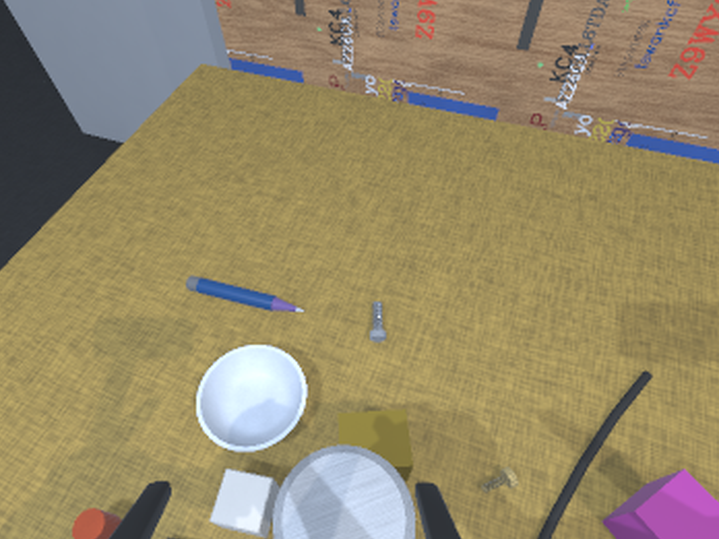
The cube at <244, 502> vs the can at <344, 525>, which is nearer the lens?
The can.
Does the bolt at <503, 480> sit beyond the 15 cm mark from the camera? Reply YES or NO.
YES.
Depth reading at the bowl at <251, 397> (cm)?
Approximately 32.3 cm.
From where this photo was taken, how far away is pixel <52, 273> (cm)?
Approximately 39.3 cm.
